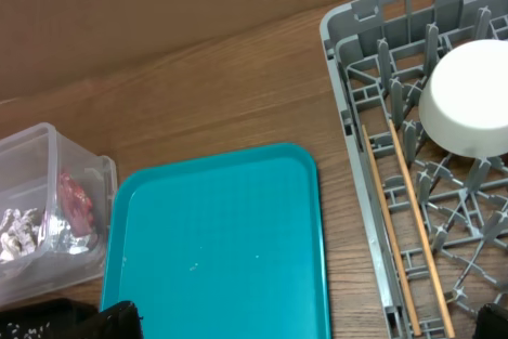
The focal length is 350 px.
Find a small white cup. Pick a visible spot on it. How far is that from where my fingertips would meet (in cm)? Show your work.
Where the fingertips would meet: pixel (305, 322), depth ≈ 9.5 cm
Small white cup: pixel (481, 96), depth ≈ 32.6 cm
Ahead = object depth − fingertip depth = 32.6 − 9.5 = 23.1 cm
Right of the fingertips ≈ 16.3 cm
Down from the fingertips ≈ -12.5 cm
Total distance = √(ahead² + right² + down²) = √(23.1² + 16.3² + (-12.5)²) = 30.9 cm
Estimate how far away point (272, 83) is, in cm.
51.9
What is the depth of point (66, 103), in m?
0.64
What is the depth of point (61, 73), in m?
0.64
